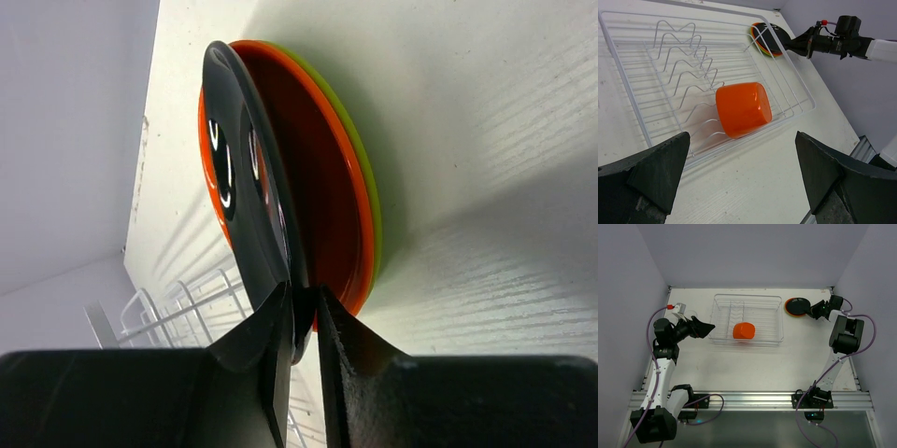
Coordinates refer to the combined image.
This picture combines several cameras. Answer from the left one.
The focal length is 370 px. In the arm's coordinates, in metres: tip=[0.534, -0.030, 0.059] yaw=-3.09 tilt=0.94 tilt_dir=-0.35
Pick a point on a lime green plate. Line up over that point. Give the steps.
Lime green plate: at (360, 159)
Going straight down, the gripper lands at: (345, 253)
Offset right in the picture ≈ -0.001 m
Offset up in the picture ≈ 0.042 m
Picture right, in the arm's axes = (cos(yaw), sin(yaw)) = (cos(-3.09), sin(-3.09)) = (-0.999, -0.052)
Picture up, in the arm's axes = (-sin(yaw), cos(yaw)) = (0.052, -0.999)
Move = offset right × picture right + offset up × picture up = -0.001 × (-0.999, -0.052) + 0.042 × (0.052, -0.999) = (0.003, -0.042) m
New position = tip + move = (0.534, -0.030) + (0.003, -0.042) = (0.537, -0.072) m
Distance to move = √(0.003² + (-0.042)²) = 0.042 m
Lined up before moving (within 0.02 m)? 0.042 ≥ 0.02, so no
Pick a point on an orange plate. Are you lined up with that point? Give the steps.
Orange plate: at (318, 168)
Going straight down, the gripper lands at: (345, 253)
Offset right in the picture ≈ -0.022 m
Offset up in the picture ≈ 0.031 m
Picture right, in the arm's axes = (cos(yaw), sin(yaw)) = (cos(-3.09), sin(-3.09)) = (-0.999, -0.052)
Picture up, in the arm's axes = (-sin(yaw), cos(yaw)) = (0.052, -0.999)
Move = offset right × picture right + offset up × picture up = -0.022 × (-0.999, -0.052) + 0.031 × (0.052, -0.999) = (0.024, -0.030) m
New position = tip + move = (0.534, -0.030) + (0.024, -0.030) = (0.558, -0.060) m
Distance to move = √(0.024² + (-0.030)²) = 0.038 m
Lined up (within 0.02 m)? 0.038 ≥ 0.02, so no
